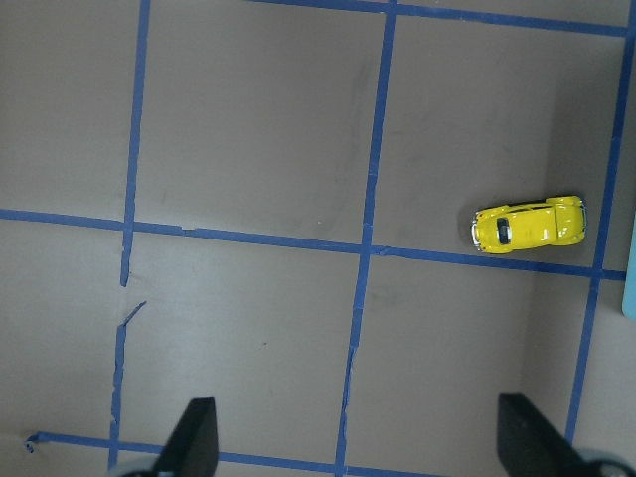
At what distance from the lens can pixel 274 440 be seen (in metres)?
0.50

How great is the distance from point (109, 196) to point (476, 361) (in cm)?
42.1

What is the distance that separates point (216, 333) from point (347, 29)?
1.116ft

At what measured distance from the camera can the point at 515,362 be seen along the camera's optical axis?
0.49m

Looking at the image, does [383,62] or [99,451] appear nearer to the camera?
[383,62]

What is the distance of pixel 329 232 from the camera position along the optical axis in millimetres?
476

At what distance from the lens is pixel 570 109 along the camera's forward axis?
1.510 feet

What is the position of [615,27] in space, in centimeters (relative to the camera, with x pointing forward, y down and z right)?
(45.2, -20.6, 28.9)

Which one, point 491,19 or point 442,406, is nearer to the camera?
point 491,19

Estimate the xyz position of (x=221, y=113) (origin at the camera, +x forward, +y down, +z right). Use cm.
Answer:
(46.6, -12.3, -10.4)

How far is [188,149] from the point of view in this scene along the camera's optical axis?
470 millimetres

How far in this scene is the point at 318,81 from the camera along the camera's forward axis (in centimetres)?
46.2

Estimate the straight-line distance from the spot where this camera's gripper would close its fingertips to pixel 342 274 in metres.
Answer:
0.32

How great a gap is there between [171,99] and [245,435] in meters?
0.36

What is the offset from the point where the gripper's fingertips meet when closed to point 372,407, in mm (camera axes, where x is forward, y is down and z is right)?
(334, 125, 41)

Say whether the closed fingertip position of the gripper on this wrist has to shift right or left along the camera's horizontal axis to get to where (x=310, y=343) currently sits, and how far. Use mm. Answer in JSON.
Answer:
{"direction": "left", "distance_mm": 25}

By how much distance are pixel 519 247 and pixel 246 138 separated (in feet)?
0.95

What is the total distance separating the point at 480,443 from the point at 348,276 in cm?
23.2

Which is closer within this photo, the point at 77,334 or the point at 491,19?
the point at 491,19

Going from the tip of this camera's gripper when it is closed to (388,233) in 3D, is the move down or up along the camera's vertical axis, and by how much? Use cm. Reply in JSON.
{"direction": "up", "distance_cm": 6.2}

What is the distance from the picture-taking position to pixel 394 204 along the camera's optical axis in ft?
1.55

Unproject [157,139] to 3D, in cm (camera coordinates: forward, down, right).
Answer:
(47.0, -9.8, -17.0)

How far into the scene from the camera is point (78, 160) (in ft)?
1.55

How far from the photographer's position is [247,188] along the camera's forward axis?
473mm

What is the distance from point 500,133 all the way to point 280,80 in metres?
0.23
